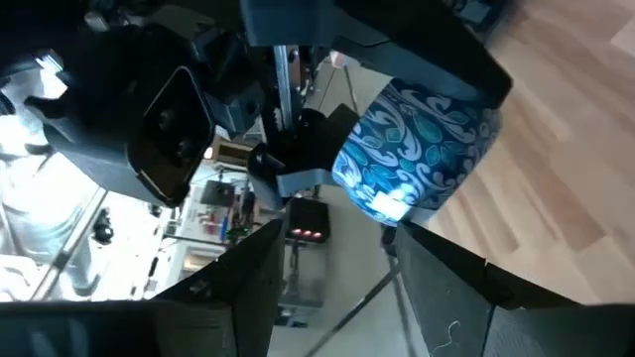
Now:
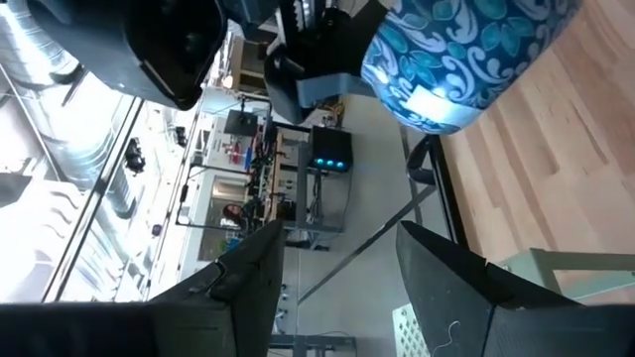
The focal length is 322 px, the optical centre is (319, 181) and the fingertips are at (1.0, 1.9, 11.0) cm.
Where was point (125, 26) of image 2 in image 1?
[128, 146]
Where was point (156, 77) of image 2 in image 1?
[150, 184]
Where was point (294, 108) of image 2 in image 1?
[274, 197]
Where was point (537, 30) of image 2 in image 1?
[468, 150]
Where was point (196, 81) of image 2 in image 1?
[186, 179]
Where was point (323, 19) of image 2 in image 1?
[300, 122]
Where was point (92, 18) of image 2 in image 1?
[100, 139]
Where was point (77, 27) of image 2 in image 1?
[85, 146]
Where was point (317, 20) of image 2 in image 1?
[294, 123]
